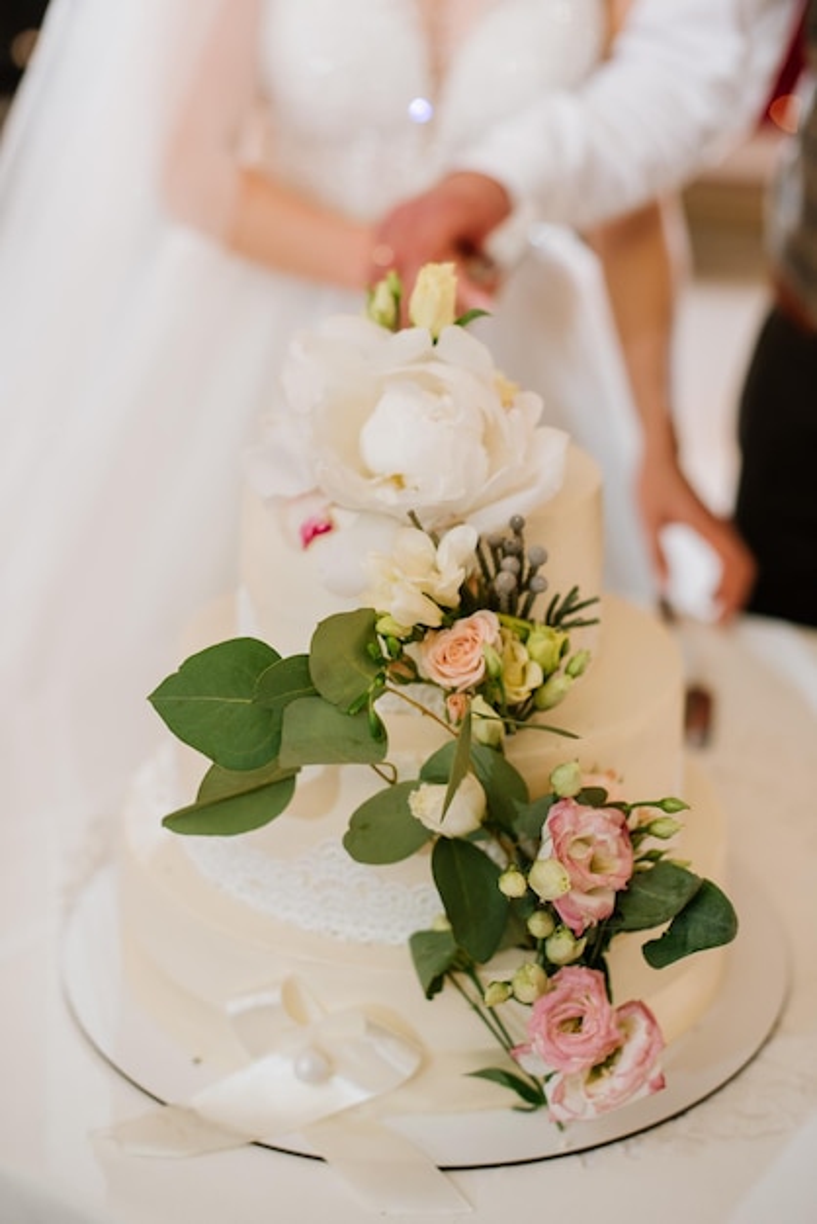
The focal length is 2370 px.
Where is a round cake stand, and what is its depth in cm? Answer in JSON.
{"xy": [444, 1133], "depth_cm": 106.4}
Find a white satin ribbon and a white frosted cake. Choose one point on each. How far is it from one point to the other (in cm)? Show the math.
White satin ribbon: at (307, 1101), depth ≈ 106.6 cm
White frosted cake: at (378, 910), depth ≈ 107.3 cm
Difference in the image plane ≈ 9.1 cm
Depth difference = 107.3 − 106.6 = 0.7 cm
Straight-line distance = √(difference in the image plane² + depth difference²) = √(9.1² + 0.7²) = 9.1 cm
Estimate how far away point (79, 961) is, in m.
1.187
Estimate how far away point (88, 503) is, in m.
1.489
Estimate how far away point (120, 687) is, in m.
1.470
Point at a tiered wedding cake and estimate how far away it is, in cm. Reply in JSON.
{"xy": [501, 710], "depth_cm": 100.7}
